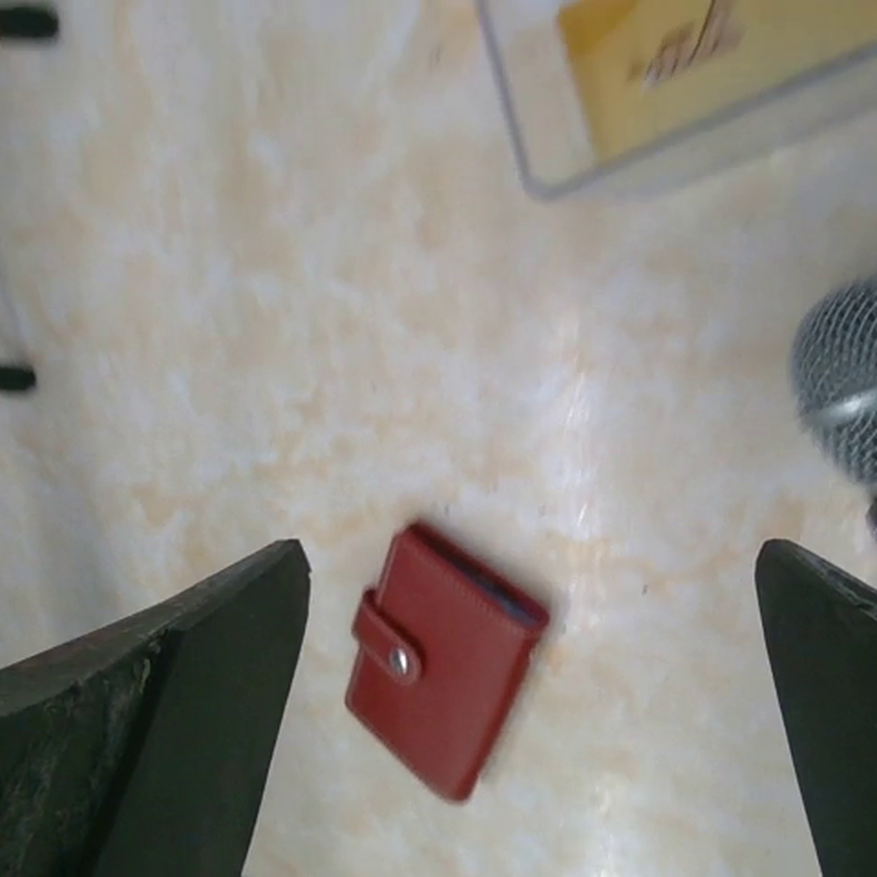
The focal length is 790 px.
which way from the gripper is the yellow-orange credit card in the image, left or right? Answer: right
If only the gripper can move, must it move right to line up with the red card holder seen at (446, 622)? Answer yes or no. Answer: No.
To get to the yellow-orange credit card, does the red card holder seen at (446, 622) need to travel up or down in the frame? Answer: up
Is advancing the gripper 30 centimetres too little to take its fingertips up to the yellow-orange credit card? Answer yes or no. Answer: No.
